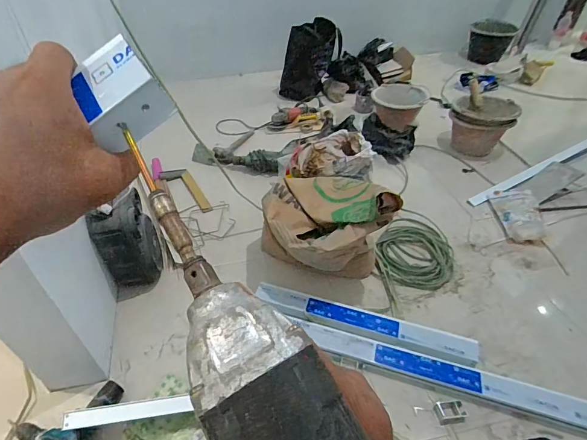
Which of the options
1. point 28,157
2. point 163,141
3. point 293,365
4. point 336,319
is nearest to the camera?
point 293,365

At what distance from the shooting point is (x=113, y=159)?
0.227m

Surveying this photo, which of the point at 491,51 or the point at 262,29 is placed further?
the point at 491,51

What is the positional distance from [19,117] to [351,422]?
22.5 centimetres

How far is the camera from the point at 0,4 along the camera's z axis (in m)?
0.628

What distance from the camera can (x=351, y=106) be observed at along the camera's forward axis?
1927 mm

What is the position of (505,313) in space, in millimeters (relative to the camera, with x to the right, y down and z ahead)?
(598, 266, 1106)

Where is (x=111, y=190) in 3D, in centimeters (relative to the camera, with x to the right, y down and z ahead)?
(-11.7, -1.9, 22.4)

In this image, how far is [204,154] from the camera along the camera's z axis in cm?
159.7

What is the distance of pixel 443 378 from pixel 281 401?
90.9 centimetres

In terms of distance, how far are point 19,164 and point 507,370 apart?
1.107 metres

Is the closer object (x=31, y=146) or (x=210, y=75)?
(x=31, y=146)

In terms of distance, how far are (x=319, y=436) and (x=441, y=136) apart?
1.840 meters

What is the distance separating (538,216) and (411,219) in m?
0.382

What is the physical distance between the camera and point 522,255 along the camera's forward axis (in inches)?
50.28

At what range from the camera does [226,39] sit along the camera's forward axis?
81.63 inches

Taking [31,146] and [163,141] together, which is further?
[163,141]

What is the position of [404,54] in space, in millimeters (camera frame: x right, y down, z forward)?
(648, -983, 2239)

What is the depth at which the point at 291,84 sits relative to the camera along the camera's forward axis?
6.596 feet

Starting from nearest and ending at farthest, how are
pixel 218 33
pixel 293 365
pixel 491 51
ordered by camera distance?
pixel 293 365 → pixel 218 33 → pixel 491 51

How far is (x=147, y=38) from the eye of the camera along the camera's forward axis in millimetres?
1917

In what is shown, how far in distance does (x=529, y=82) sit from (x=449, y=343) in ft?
5.875

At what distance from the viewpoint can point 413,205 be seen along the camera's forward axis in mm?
1527
